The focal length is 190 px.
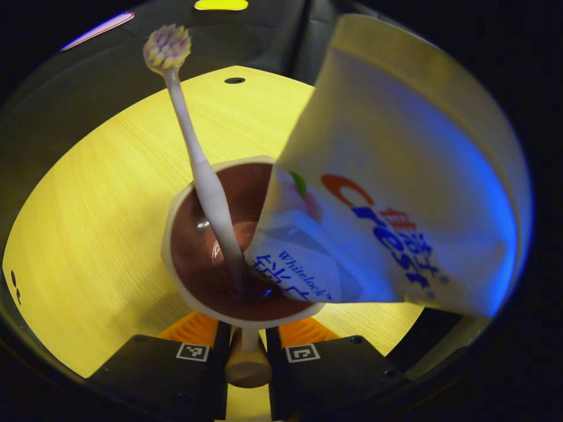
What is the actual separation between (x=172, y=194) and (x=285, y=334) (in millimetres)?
221

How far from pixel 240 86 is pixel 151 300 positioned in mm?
503

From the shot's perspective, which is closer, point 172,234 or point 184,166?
point 172,234

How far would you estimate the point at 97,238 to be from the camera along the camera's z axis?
16.4cm

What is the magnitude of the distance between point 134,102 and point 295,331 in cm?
53.1

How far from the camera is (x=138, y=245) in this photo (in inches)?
6.91

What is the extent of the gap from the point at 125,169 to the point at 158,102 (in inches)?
8.93

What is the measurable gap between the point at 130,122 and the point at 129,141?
8.2 cm

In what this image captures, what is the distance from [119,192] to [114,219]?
49 millimetres

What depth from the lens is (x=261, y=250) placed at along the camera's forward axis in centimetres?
6.3

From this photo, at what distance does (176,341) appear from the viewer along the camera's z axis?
54 mm

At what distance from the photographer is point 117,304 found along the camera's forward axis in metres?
0.135

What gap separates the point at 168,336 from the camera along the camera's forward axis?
5.9 cm

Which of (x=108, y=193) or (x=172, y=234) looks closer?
(x=172, y=234)

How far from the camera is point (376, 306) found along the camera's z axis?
0.202m

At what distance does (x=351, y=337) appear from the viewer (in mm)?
65

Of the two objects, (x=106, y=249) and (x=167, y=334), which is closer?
(x=167, y=334)

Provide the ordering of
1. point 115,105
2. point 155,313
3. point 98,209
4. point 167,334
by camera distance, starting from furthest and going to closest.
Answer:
point 115,105
point 98,209
point 155,313
point 167,334

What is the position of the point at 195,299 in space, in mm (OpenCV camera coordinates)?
(-36, 44, 67)

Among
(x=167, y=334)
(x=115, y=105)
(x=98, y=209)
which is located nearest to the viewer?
(x=167, y=334)

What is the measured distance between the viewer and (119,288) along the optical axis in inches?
5.74

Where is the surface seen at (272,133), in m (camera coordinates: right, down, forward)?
(-0.010, -0.145, 0.288)

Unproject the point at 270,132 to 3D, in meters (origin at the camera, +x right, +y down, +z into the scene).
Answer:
(-0.014, -0.148, 0.289)
